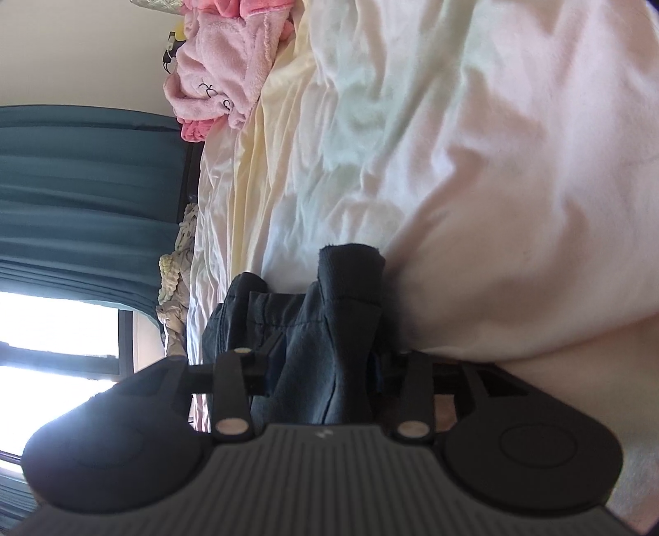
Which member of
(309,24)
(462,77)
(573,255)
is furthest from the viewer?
(309,24)

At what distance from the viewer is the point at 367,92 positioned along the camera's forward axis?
16.7 cm

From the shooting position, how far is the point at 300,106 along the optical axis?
10.67 inches

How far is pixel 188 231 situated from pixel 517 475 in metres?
1.429

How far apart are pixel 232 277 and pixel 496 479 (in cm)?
36.9

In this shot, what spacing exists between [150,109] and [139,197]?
1.861ft

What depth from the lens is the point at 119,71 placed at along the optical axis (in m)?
1.069

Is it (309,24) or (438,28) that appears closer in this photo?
(438,28)

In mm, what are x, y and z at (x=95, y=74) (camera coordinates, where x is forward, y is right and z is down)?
(1035, -1188, -994)

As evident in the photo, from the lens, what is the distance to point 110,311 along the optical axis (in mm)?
1508

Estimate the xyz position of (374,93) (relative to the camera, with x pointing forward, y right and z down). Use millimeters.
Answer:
(160, 30, -101)

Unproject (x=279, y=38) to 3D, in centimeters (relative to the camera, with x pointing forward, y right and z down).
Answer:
(30.4, -5.4, -28.2)

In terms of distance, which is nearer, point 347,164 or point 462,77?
point 462,77

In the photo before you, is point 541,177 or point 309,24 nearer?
point 541,177

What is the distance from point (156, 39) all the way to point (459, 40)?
4.725 ft

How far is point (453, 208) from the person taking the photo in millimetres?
113

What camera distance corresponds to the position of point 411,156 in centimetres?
13.7

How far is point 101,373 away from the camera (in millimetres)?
1423

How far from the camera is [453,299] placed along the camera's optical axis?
4.32 inches

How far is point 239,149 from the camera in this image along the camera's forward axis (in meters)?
0.438

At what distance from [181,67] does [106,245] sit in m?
1.308

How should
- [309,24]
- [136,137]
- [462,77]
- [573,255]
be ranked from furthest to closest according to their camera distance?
[136,137] → [309,24] → [462,77] → [573,255]

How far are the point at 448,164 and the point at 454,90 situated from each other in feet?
0.117
